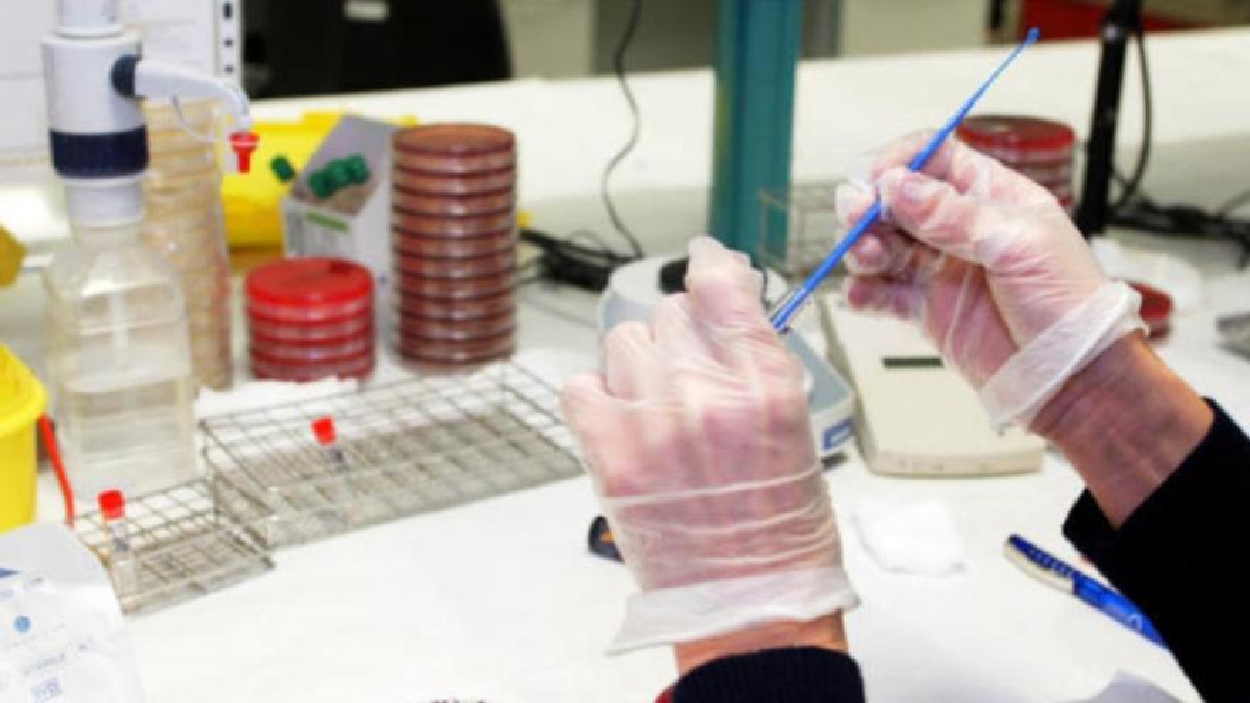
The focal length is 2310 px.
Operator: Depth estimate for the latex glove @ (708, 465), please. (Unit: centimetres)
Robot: Somewhere near 90.7 cm.
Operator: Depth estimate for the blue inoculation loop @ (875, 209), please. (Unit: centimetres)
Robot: Somewhere near 101.4 cm.
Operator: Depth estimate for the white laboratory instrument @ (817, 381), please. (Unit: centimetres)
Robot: Somewhere near 123.0 cm.
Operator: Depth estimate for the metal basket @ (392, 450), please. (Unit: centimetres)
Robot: Somewhere near 119.9 cm.
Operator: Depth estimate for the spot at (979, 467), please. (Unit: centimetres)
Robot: Somewhere near 121.3 cm.
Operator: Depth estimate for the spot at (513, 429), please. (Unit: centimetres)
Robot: Somewhere near 123.4 cm.
